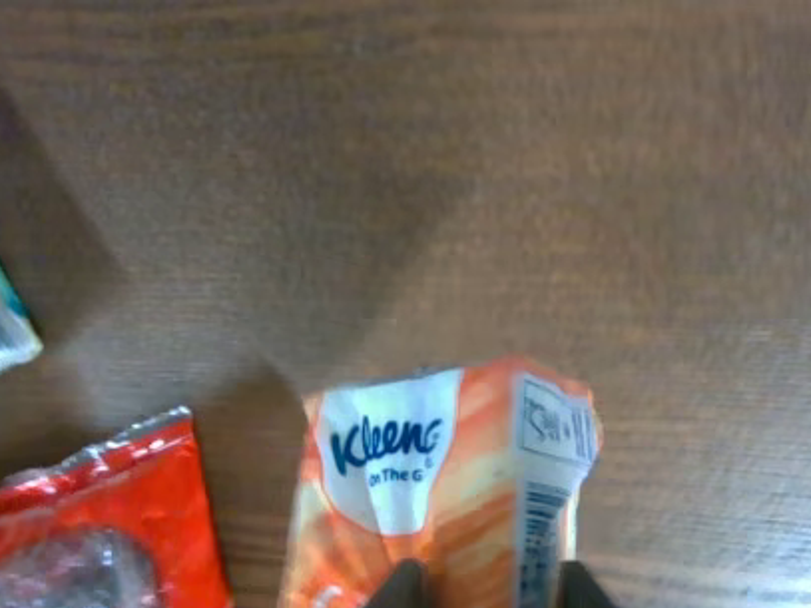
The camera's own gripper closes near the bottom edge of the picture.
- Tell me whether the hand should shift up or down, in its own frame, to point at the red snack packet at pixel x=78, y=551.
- Shift down.
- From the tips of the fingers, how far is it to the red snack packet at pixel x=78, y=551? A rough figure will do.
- Estimated at 15 cm.
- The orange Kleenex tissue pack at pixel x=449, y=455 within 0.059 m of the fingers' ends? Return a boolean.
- true
